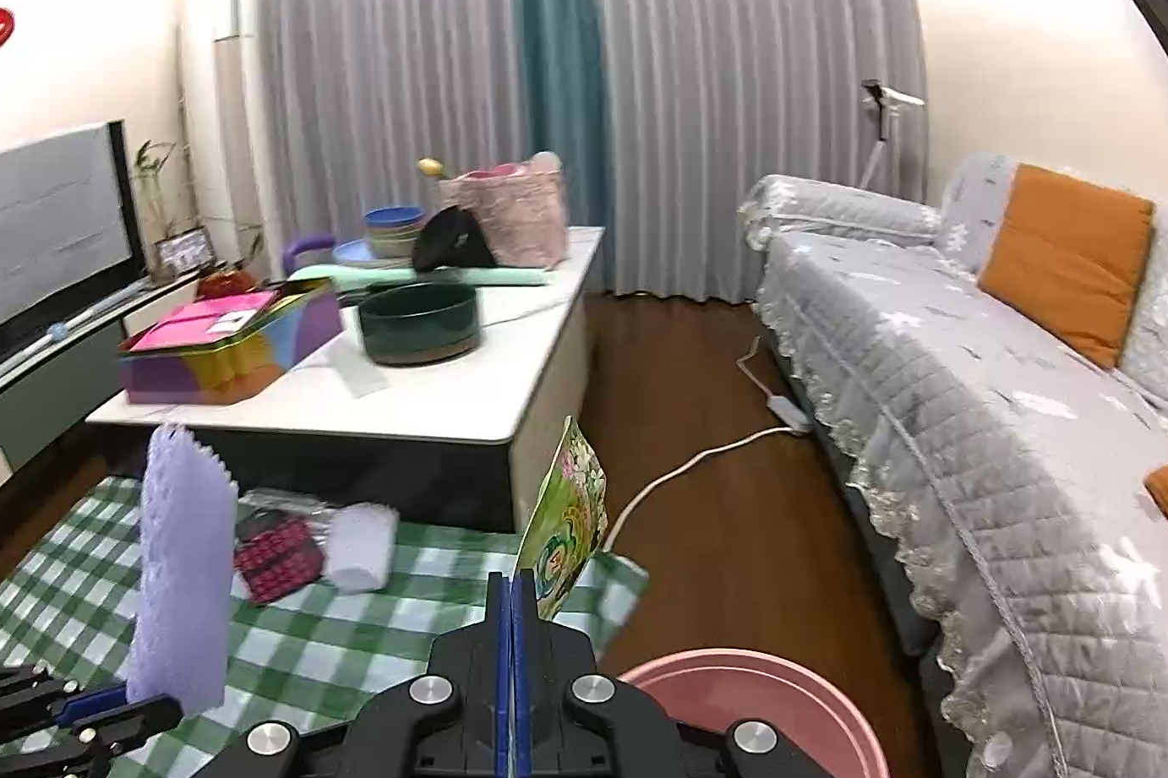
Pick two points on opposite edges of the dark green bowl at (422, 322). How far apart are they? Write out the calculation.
Physical size ≈ 12.8 cm
Edge pixels: (360, 332), (477, 314)
Apparent size = √((477 − 360)² + (332 − 314)²) = 118 px
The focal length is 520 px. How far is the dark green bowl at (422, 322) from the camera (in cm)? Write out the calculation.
Distance = focal length × physical size / apparent size = 520 × 12.8 / 118 = 56.4 cm
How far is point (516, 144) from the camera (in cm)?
183.8
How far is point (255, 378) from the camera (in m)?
0.514
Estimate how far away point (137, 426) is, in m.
0.511
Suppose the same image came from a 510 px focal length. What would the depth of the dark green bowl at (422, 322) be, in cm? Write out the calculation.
Distance = focal length × physical size / apparent size = 510 × 12.8 / 118 = 55.3 cm
